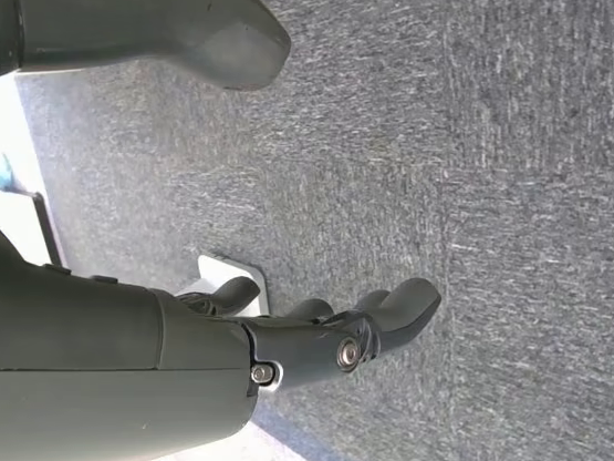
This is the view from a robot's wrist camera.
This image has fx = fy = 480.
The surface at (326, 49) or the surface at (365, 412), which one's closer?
the surface at (326, 49)
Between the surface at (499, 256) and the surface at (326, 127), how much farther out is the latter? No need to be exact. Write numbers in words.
nineteen centimetres
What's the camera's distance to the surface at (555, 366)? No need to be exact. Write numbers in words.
sixty-six centimetres
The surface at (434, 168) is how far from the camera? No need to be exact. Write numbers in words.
seventy-three centimetres
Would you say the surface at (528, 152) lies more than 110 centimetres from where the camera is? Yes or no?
no
